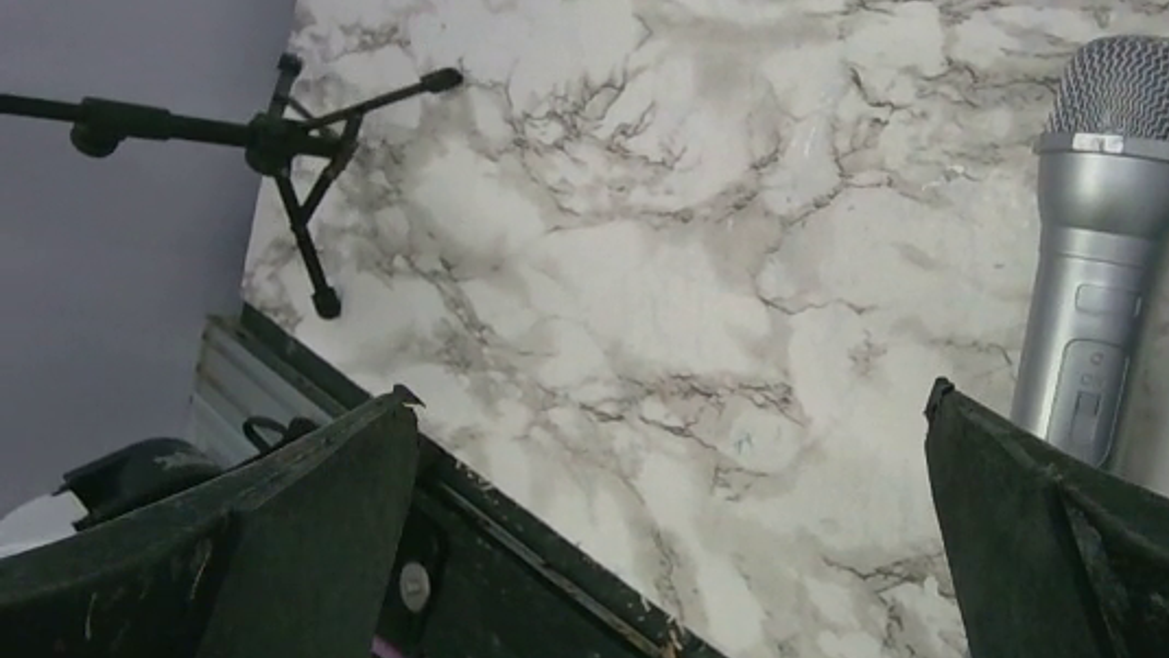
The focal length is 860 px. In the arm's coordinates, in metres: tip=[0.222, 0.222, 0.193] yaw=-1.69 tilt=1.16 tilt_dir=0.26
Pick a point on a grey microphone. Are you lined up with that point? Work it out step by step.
Grey microphone: at (1124, 149)
Going straight down, the gripper lands at: (1038, 412)
Gap right in the image ≈ 0.045 m
Gap up in the image ≈ 0.069 m
Image right, in the arm's axes = (cos(yaw), sin(yaw)) = (cos(-1.69), sin(-1.69)) = (-0.119, -0.993)
Image up, in the arm's axes = (-sin(yaw), cos(yaw)) = (0.993, -0.119)
Move = gap right * image right + gap up * image up = 0.045 * (-0.119, -0.993) + 0.069 * (0.993, -0.119) = (0.063, -0.053) m
New position = tip + move = (0.222, 0.222) + (0.063, -0.053) = (0.285, 0.169) m
Length of the move = sqrt(0.063^2 + (-0.053)^2) = 0.082 m
Lined up (within 0.02 m)? 0.082 >= 0.02, so no
